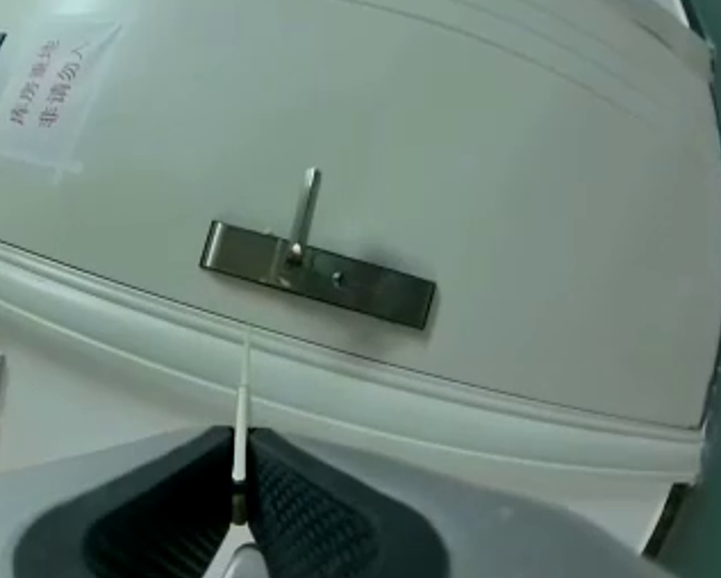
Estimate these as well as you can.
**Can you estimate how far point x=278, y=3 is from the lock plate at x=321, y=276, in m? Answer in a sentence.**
The 3D distance between the lock plate at x=321, y=276 and point x=278, y=3 comes to 0.454 metres.

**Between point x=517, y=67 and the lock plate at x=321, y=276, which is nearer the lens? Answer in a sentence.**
Comparing the lock plate at x=321, y=276 and point x=517, y=67, the smaller distance from the camera belongs to the lock plate at x=321, y=276.

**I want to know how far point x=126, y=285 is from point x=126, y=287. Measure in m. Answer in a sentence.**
Point x=126, y=287 lies at a distance from point x=126, y=285 of about 0.004 metres.

